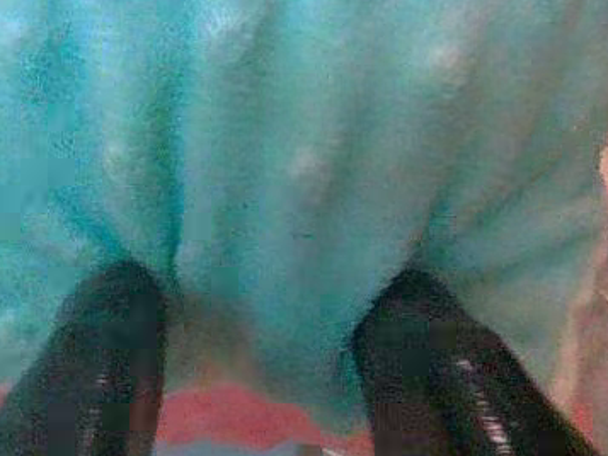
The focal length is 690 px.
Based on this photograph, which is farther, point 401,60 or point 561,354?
point 561,354

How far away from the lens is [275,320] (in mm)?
93

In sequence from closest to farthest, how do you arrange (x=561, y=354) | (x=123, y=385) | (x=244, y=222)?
1. (x=123, y=385)
2. (x=244, y=222)
3. (x=561, y=354)

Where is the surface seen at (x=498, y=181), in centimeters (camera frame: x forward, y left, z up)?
(9.2, -2.5, 0.6)

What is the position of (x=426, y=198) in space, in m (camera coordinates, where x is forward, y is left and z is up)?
(0.087, -0.015, 0.003)

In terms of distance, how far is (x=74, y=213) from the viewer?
89 millimetres

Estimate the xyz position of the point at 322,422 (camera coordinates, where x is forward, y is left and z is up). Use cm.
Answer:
(10.8, -0.3, -3.1)

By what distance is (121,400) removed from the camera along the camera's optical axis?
2.57 inches

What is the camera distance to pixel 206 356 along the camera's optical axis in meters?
0.099

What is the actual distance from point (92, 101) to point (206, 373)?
45mm

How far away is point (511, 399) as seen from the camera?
68mm

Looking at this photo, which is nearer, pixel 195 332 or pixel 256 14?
pixel 256 14

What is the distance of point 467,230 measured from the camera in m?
0.099

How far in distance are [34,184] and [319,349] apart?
0.044m

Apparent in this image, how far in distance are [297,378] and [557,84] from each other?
0.170 ft

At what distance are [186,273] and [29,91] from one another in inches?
1.20

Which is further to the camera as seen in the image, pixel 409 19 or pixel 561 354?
pixel 561 354

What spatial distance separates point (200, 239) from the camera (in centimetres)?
8.8

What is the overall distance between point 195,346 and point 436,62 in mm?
50

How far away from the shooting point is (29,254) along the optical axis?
0.095 meters

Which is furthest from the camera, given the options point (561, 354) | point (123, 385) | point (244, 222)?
point (561, 354)

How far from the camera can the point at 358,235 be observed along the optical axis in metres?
0.088
